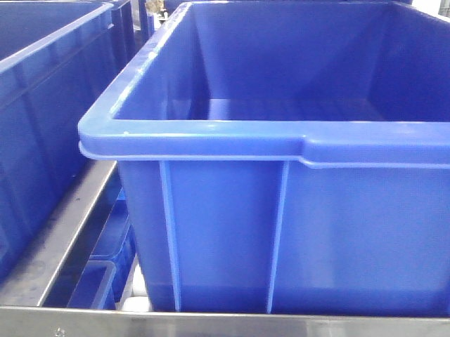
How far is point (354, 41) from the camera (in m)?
0.593
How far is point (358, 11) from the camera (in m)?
0.571
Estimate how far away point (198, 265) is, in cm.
24.1
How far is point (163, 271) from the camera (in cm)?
24.5
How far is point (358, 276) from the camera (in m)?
0.245
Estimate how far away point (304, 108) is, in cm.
60.6
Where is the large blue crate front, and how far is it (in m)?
(313, 120), 0.575 m
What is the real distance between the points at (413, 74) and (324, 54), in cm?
16.8
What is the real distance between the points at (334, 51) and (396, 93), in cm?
13.6
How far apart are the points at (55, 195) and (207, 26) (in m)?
0.376
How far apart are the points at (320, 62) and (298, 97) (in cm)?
7.0
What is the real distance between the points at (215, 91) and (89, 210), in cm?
36.5
